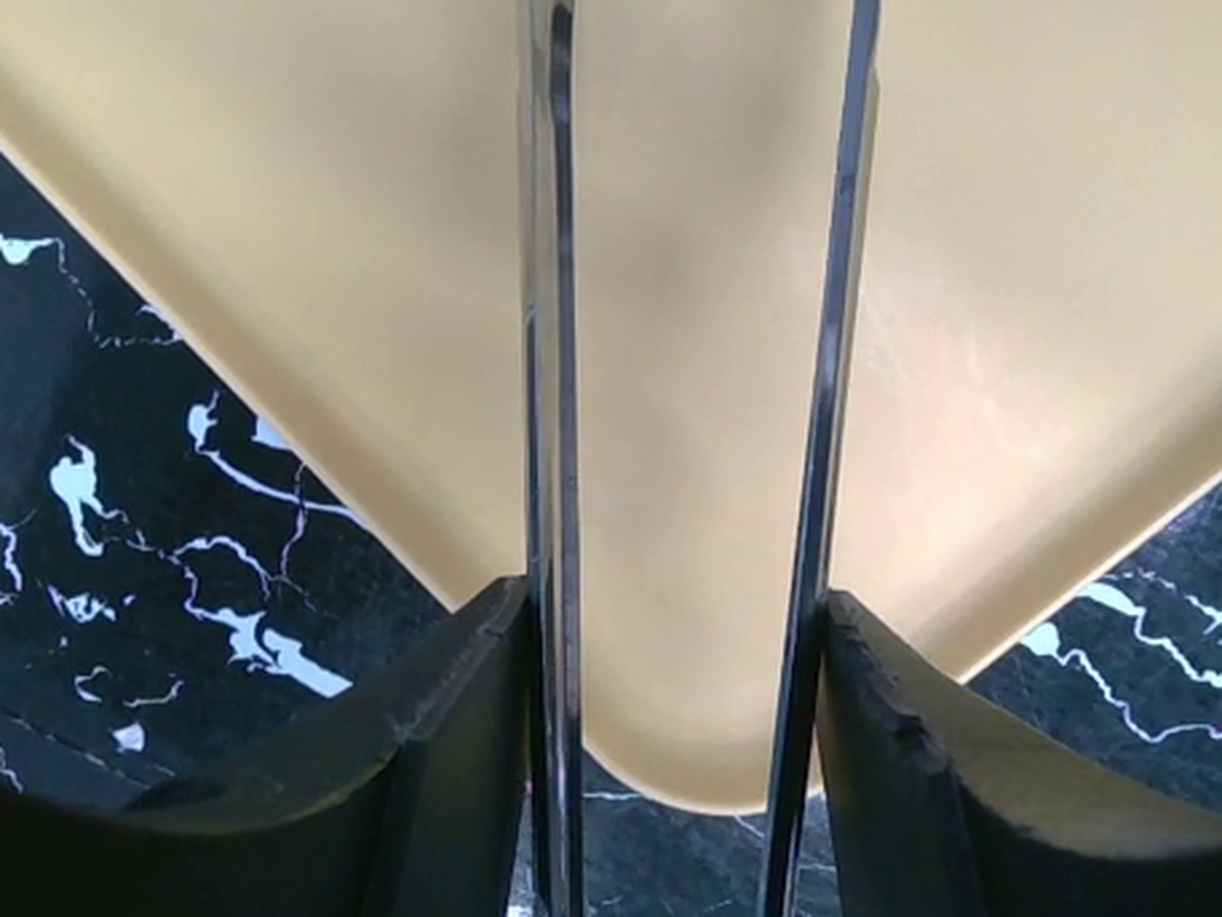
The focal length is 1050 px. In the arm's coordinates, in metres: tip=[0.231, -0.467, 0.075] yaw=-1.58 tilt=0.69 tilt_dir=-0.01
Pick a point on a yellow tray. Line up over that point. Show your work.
Yellow tray: at (1212, 124)
Going straight down, the gripper lands at: (680, 529)
Error right in the picture ≈ 0.096 m
Error up in the picture ≈ 0.077 m
Picture right, in the arm's axes = (cos(yaw), sin(yaw)) = (cos(-1.58), sin(-1.58)) = (-0.009, -1.000)
Picture up, in the arm's axes = (-sin(yaw), cos(yaw)) = (1.000, -0.009)
Move = error right × picture right + error up × picture up = 0.096 × (-0.009, -1.000) + 0.077 × (1.000, -0.009) = (0.076, -0.097) m
New position = tip + move = (0.231, -0.467) + (0.076, -0.097) = (0.307, -0.564) m
Distance to move = √(0.076² + (-0.097)²) = 0.123 m
Lined up to begin with (within 0.02 m)? 0.123 ≥ 0.02, so no
